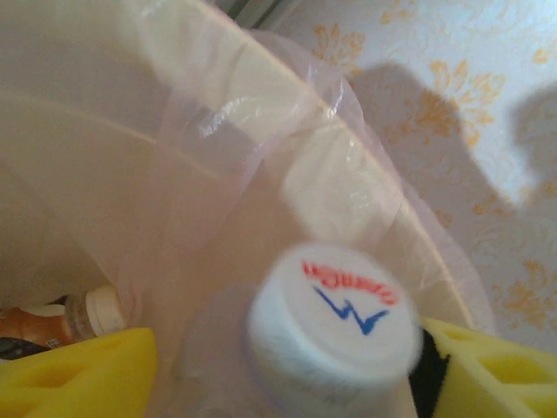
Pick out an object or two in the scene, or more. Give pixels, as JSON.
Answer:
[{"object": "white cap", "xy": [335, 323]}, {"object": "pale pink bag", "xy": [262, 174]}]

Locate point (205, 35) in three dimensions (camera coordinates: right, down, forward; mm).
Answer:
(-18, -45, 88)

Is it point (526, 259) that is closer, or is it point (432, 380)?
point (432, 380)

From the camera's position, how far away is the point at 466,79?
210mm

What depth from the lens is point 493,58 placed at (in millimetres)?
198

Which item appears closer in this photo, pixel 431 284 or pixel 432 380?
pixel 432 380

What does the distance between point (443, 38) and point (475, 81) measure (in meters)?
0.03

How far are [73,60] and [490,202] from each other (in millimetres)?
239

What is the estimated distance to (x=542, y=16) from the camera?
17.9cm

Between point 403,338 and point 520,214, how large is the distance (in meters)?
0.19

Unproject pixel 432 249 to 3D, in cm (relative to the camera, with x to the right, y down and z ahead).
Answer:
(5.1, 1.3, 10.9)

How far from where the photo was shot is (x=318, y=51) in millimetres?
269

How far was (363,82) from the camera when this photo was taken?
9.99 inches

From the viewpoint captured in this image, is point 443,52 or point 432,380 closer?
point 432,380

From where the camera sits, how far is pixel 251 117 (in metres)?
0.10

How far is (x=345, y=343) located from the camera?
0.249 feet

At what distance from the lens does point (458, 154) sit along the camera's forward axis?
22.7cm

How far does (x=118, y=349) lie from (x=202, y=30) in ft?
0.26
